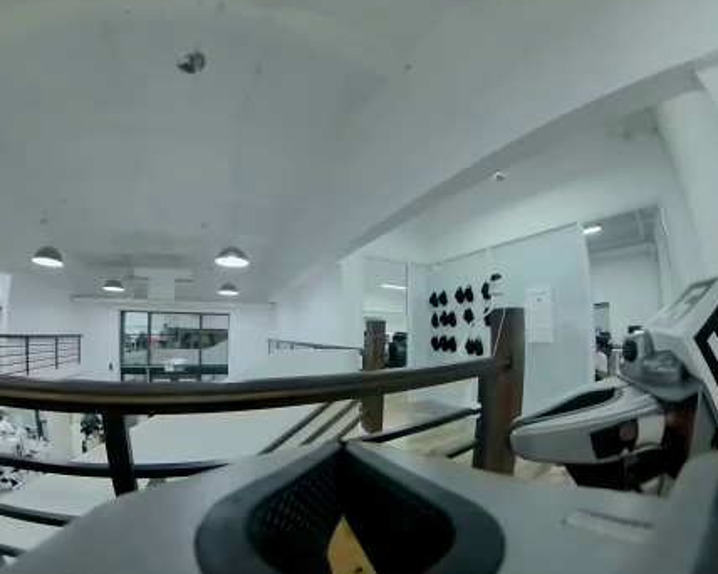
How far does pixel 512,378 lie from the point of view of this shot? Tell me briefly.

1.17 m.

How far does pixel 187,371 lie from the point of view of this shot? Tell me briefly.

4.59 m.

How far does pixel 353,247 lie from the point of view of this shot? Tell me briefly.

2.89 m.

